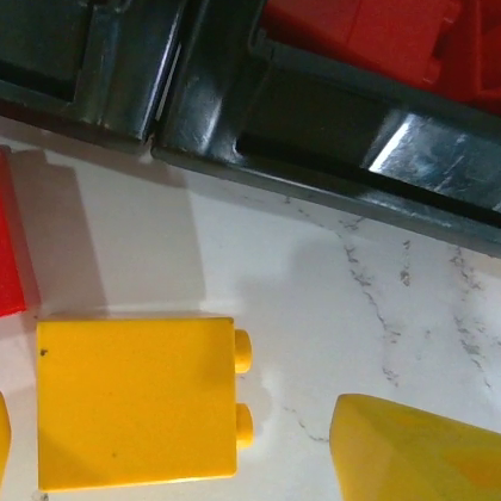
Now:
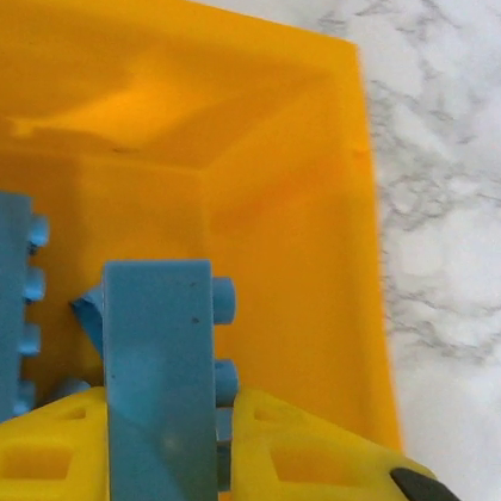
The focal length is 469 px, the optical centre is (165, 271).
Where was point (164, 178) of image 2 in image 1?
out of view
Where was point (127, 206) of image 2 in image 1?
out of view
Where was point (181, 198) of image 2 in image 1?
out of view
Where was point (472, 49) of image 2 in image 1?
out of view
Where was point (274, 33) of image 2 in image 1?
out of view
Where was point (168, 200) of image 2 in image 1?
out of view
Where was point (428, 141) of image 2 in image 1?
out of view
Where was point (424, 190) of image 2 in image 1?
out of view
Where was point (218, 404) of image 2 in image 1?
on the gripper
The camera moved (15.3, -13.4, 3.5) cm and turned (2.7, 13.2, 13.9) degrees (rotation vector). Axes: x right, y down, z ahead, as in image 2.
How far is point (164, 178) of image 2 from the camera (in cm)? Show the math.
Same point in image 1: out of view, so can't triangulate
Estimated depth ≈ 18.0 cm
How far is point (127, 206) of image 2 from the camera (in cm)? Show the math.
Same point in image 1: out of view, so can't triangulate
Estimated depth ≈ 17.4 cm
